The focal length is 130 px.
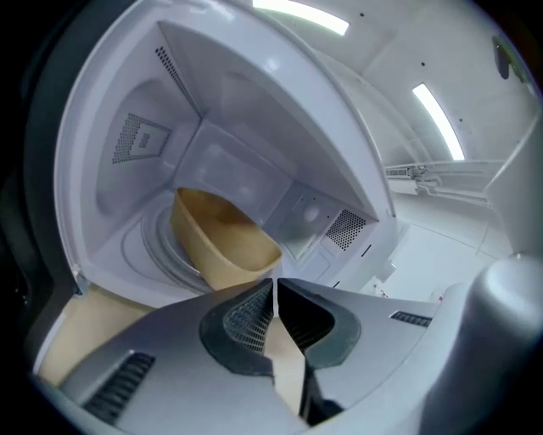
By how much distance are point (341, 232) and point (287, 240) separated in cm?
12.4

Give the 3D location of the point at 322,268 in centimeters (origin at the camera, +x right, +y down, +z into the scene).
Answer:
(8.1, 8.4, 19.1)

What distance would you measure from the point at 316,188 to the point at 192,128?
0.295 meters

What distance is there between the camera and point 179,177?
0.258 meters

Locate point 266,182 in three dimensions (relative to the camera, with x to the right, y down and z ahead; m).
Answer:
(-0.017, -0.097, 0.354)

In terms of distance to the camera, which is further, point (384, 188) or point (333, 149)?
point (384, 188)

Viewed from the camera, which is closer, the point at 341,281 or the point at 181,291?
the point at 181,291

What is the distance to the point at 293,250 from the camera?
0.255 m

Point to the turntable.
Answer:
(153, 255)

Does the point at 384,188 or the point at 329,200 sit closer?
the point at 384,188

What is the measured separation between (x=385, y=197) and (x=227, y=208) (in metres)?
0.245

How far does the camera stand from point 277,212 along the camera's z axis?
36.5cm

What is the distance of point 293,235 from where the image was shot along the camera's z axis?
0.895ft

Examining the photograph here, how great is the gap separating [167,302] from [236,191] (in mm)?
298

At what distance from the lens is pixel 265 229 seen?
37.0 centimetres

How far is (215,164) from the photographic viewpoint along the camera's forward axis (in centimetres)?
29.0

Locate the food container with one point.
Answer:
(222, 242)

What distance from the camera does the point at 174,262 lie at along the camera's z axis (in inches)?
4.59

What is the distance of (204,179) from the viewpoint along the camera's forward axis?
0.962 ft
